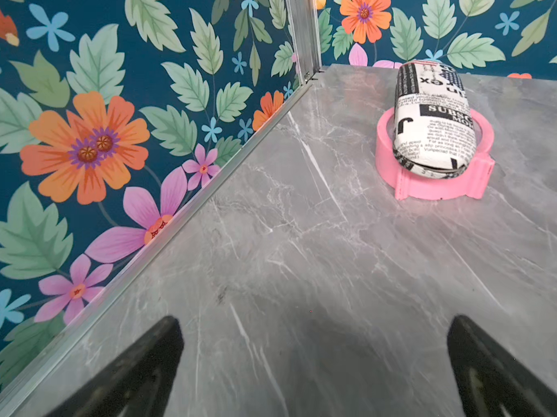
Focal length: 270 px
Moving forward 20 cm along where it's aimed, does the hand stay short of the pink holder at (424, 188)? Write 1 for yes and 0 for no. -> 0
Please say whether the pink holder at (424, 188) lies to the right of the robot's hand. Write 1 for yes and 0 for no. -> 1
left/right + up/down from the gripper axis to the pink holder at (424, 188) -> 9.4 cm to the right and 3.4 cm down
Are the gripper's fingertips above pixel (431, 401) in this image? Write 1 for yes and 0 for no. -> 1
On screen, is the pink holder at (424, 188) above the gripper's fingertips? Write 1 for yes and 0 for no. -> 1
